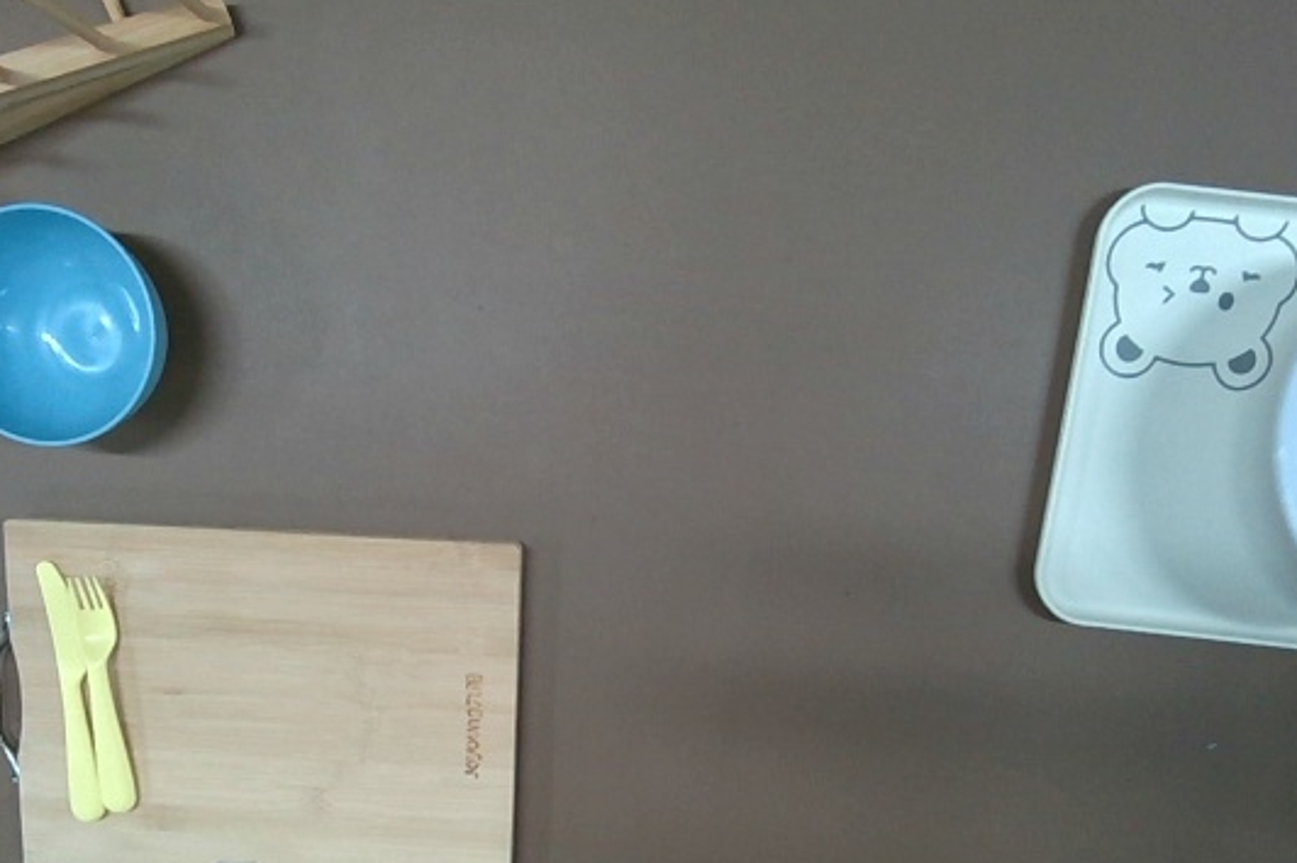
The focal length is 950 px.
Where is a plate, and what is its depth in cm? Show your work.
Pixel: (1212, 284)
Edge pixels: (1200, 638), (1248, 194)
Apparent size = √((1248 − 1200)² + (638 − 194)²) = 447 px
Real size ≈ 26.8 cm
Distance from the camera = focal length × real size / apparent size = 950 × 26.8 / 447 = 57.0 cm
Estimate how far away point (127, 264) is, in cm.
52.4
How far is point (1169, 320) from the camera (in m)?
0.565
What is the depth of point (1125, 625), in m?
0.589
